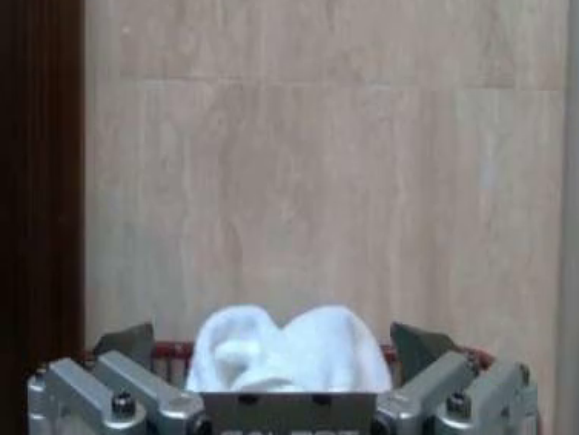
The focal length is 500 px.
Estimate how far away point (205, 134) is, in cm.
51.6
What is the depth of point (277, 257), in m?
0.523
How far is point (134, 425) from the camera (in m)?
0.125
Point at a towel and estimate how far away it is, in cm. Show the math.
Position in the image: (283, 348)
Edges: (196, 347), (380, 349)
Size in pixels = √((380 - 196)² + (349 - 347)²) = 184 px
Physical size ≈ 16.2 cm
Distance from the camera = focal length · physical size / size in pixels = 500 · 16.2 / 184 = 44.0 cm
